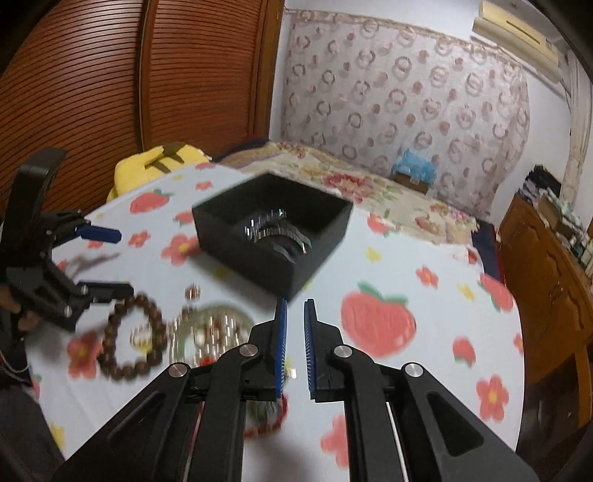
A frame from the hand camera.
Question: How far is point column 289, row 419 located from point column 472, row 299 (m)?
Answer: 0.258

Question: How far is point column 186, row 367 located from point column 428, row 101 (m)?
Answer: 2.133

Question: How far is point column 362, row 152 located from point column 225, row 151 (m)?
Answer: 1.299

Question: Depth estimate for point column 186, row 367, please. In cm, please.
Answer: 6.4

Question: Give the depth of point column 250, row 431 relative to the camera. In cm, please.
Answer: 11.6

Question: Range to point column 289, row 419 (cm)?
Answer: 12.8

